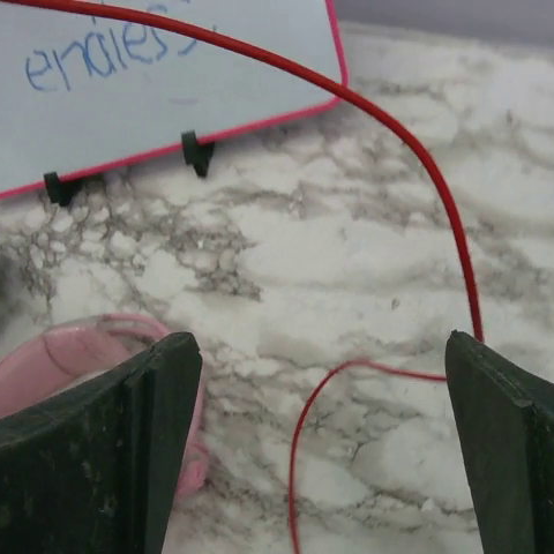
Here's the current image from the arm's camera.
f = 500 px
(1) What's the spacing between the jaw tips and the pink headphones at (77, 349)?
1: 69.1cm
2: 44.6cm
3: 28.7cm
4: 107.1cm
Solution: 3
